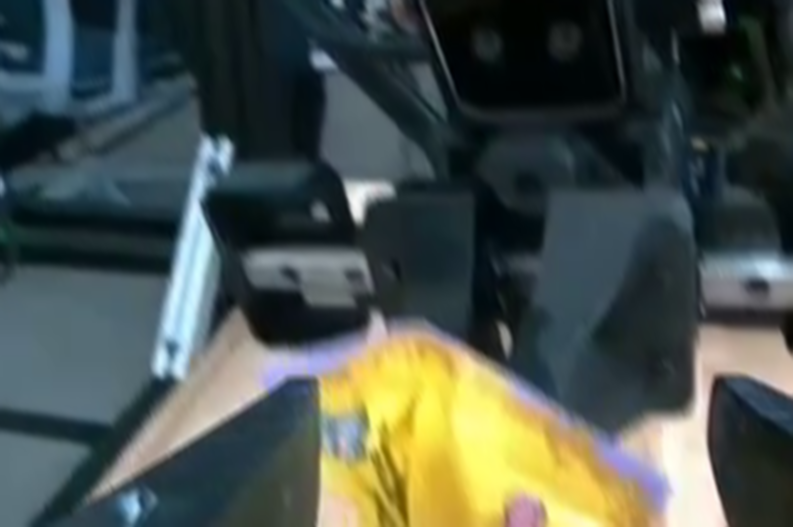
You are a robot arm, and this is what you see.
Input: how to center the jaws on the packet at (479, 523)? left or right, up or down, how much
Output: left: 0.8 cm / down: 1.9 cm
